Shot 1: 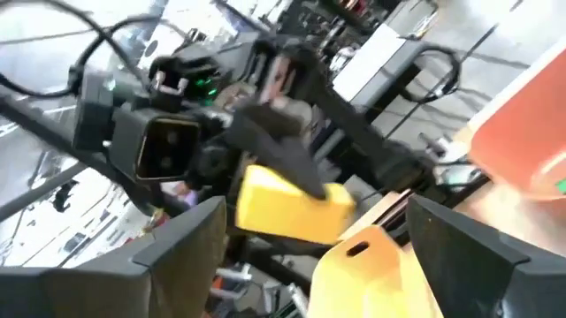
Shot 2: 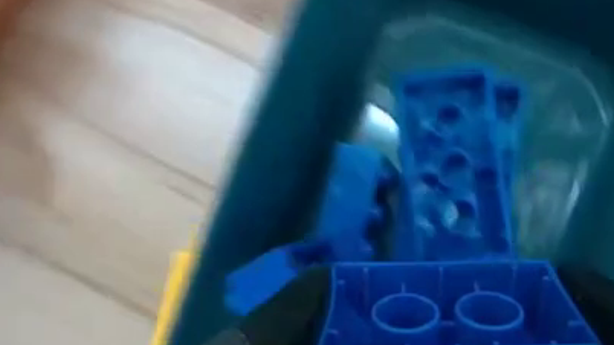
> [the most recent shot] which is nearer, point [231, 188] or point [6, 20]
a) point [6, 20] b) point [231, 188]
b)
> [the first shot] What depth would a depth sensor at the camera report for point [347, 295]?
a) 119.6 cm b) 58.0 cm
b)
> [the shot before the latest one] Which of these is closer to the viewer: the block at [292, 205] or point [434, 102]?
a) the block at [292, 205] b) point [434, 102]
a)
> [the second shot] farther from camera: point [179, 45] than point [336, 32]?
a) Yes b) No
a)
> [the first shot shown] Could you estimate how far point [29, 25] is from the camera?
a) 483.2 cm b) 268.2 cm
b)
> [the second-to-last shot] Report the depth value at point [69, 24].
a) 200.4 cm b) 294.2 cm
b)
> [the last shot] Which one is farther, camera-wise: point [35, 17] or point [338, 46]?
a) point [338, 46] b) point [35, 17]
b)
